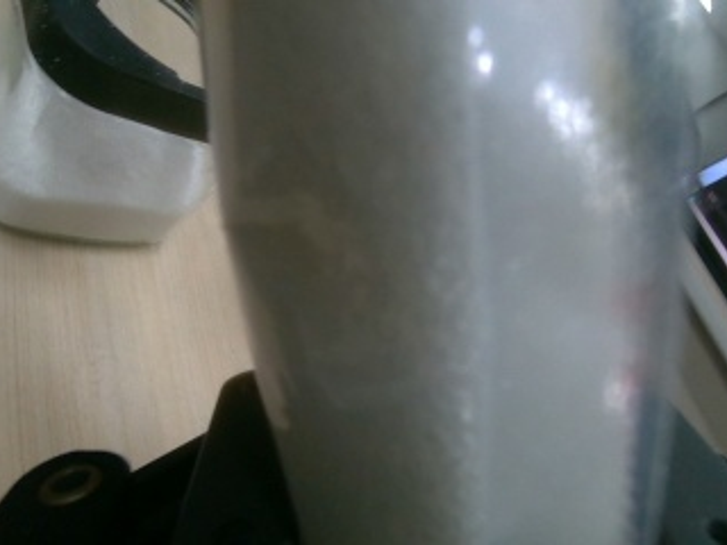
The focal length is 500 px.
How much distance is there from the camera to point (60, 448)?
0.144 meters

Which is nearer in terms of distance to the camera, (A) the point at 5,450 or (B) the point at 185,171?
(A) the point at 5,450

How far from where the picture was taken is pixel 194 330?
0.639ft

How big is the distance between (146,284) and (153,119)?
0.077 m

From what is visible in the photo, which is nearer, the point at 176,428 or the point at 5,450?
the point at 5,450

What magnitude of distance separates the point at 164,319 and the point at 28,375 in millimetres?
50

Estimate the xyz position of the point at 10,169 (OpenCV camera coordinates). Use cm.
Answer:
(-10.4, -3.0, 14.5)

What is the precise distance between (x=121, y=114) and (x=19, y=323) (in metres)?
0.075

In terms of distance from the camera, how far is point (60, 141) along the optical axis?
0.143 metres

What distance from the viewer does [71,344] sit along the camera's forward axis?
0.160 metres

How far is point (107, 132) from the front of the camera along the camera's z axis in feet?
0.481

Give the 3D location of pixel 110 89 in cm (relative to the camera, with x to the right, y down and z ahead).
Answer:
(-6.3, -4.6, 12.2)

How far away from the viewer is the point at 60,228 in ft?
0.545

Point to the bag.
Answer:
(453,282)

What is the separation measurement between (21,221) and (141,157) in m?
0.045

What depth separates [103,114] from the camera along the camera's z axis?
14.3 centimetres

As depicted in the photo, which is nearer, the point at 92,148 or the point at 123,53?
the point at 123,53

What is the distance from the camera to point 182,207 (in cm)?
18.1
